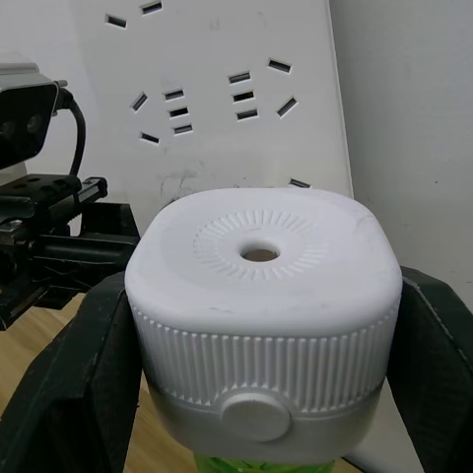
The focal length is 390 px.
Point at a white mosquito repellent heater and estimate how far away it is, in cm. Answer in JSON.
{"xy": [262, 295], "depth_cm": 6.8}
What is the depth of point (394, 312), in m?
0.072
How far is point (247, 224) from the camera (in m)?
0.095
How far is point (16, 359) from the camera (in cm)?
43.2
